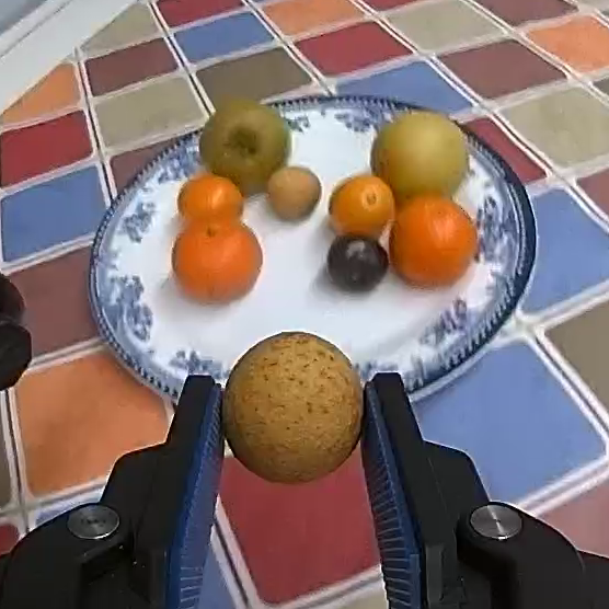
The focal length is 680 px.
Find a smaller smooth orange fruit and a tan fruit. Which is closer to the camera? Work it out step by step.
Smaller smooth orange fruit: pixel (364, 203), depth ≈ 31.0 cm
Tan fruit: pixel (290, 405), depth ≈ 10.9 cm
Compare the depths: 10.9 < 31.0
Closer to the camera: tan fruit
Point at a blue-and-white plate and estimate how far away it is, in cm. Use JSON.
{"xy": [400, 326], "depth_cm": 29.0}
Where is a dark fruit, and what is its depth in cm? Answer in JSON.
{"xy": [357, 262], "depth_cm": 29.9}
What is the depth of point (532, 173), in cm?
35.5
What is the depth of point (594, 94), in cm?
40.3
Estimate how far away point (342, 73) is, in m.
0.46
